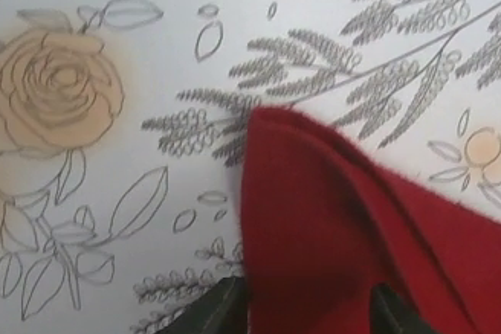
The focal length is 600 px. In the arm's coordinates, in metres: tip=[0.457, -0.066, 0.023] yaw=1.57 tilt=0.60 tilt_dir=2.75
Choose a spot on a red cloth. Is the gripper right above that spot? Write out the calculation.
Red cloth: at (336, 224)
Going straight down, the gripper lands at: (298, 286)
Offset right in the picture ≈ 0.010 m
Offset up in the picture ≈ 0.016 m
Picture right, in the arm's axes = (cos(yaw), sin(yaw)) = (cos(1.57), sin(1.57)) = (0.001, 1.000)
Picture up, in the arm's axes = (-sin(yaw), cos(yaw)) = (-1.000, 0.001)
Move = offset right · picture right + offset up · picture up = 0.010 · (0.001, 1.000) + 0.016 · (-1.000, 0.001) = (-0.016, 0.010) m
Goal = tip + move = (0.457, -0.066) + (-0.016, 0.010) = (0.441, -0.056) m
Distance to move = √((-0.016)² + 0.010²) = 0.019 m
Lined up (within 0.02 m)? 0.019 < 0.02, so yes
